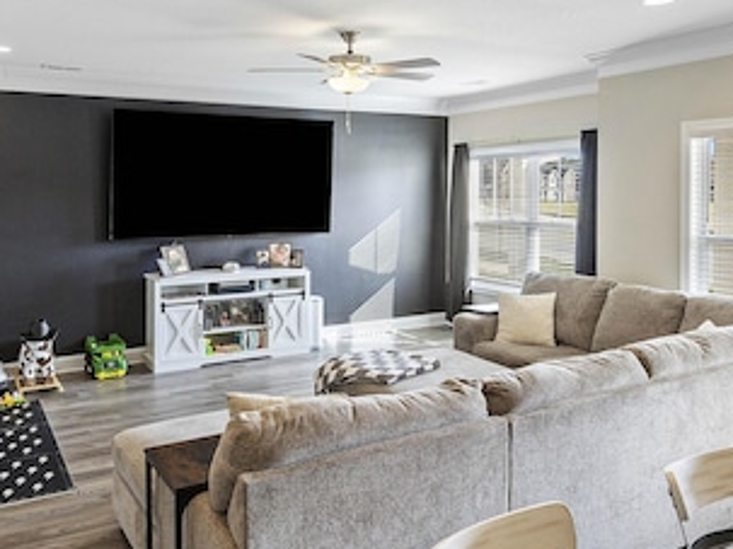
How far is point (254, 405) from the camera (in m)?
2.828
